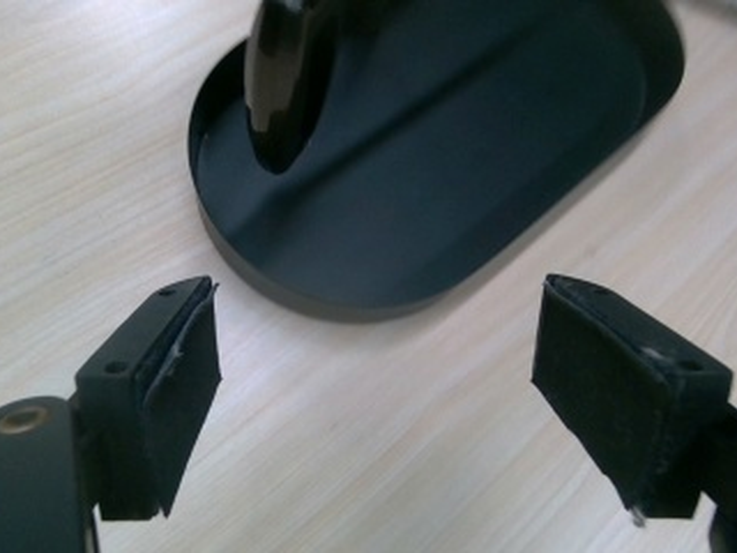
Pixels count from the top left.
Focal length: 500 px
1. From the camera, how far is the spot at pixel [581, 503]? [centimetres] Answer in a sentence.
The camera is 22.3 cm from the spot at pixel [581, 503].
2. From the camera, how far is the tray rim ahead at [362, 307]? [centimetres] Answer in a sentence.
The camera is 22.7 cm from the tray rim ahead at [362, 307].
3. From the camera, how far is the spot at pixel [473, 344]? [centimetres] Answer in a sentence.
The camera is 23.8 cm from the spot at pixel [473, 344].
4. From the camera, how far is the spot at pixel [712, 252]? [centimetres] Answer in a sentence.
The camera is 29.2 cm from the spot at pixel [712, 252].
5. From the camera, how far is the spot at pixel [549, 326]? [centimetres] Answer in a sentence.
The camera is 10.0 cm from the spot at pixel [549, 326].
